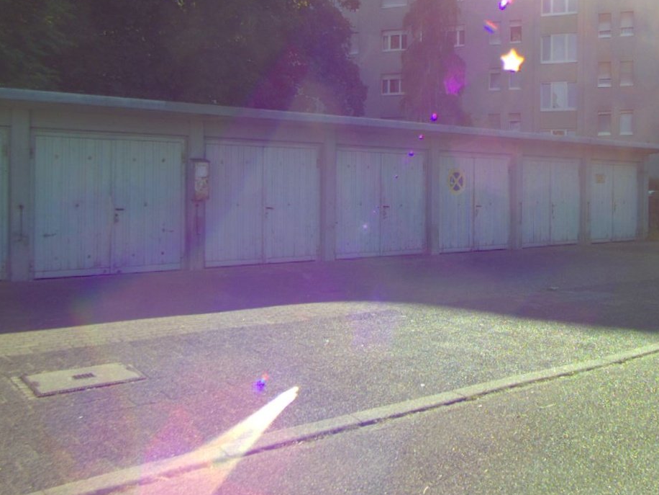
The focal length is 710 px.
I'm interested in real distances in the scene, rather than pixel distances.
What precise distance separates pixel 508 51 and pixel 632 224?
22.8m

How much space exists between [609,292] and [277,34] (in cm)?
1999

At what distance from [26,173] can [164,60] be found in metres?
15.3

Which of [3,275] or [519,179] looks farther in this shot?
[519,179]

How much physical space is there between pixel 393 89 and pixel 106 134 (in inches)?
1335

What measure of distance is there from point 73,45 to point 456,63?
21.1 meters

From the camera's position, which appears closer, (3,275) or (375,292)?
(375,292)

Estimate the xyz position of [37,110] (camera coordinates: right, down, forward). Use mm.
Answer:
(-4495, -2050, 11291)

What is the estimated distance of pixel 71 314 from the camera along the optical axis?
28.9 ft

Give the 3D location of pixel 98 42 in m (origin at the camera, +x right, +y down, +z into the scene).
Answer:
(-7.62, -6.53, 23.78)

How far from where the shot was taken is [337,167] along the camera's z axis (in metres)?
14.5

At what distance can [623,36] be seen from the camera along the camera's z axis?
3793 centimetres

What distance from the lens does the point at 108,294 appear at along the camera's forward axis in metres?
10.3

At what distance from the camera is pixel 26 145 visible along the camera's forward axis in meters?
11.2

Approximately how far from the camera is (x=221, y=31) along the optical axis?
2471 centimetres

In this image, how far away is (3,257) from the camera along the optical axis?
37.1 ft

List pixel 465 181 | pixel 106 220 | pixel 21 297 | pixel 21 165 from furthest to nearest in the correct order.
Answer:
pixel 465 181, pixel 106 220, pixel 21 165, pixel 21 297

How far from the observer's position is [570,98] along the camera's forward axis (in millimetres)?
39537

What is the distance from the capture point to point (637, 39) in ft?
123

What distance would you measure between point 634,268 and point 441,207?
15.1ft

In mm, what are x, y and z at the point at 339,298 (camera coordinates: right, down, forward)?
(152, 642, 9578)

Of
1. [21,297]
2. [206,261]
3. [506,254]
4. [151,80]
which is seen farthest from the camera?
[151,80]

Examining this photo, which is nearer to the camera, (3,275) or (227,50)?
(3,275)
